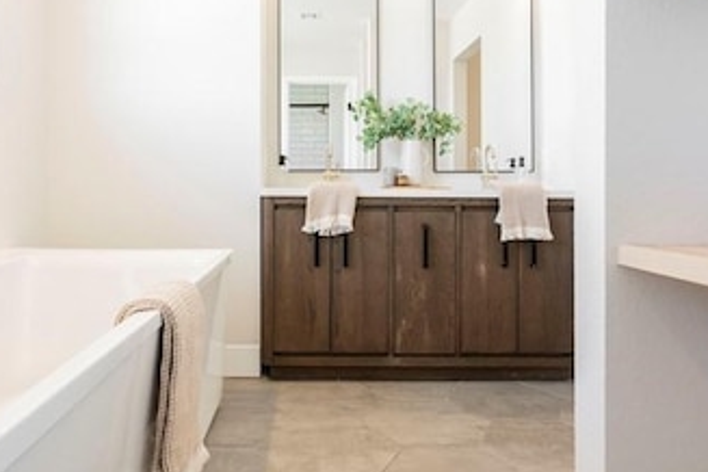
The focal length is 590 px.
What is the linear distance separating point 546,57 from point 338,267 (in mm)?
1764

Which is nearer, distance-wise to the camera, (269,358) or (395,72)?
(269,358)

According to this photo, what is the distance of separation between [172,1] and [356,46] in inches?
42.2

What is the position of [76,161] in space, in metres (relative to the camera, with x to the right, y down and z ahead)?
(-1.39, -0.38, 2.85)

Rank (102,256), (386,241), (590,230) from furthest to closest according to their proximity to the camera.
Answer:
(386,241)
(102,256)
(590,230)

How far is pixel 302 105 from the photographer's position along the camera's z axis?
131 inches

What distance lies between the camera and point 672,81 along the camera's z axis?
1.19 meters

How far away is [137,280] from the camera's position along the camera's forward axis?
2.12 m

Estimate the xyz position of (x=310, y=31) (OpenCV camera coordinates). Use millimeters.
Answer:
(-256, -1187, 3310)

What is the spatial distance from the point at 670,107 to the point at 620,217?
24 cm

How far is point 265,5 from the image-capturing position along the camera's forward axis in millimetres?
3189

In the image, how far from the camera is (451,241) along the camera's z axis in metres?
2.87

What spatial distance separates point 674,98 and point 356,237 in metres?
1.78

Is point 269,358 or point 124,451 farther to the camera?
point 269,358

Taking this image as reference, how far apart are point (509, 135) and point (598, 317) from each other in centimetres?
237

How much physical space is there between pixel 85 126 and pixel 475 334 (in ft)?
7.09

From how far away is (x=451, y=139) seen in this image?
341 cm

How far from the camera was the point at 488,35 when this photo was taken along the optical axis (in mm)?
3443

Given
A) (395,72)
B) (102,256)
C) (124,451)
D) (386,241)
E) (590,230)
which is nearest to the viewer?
(124,451)

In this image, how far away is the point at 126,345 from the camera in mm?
1007

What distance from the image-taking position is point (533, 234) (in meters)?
2.78

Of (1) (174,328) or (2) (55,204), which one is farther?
(2) (55,204)

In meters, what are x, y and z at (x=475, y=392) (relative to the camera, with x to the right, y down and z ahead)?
(0.54, 0.70, 2.78)
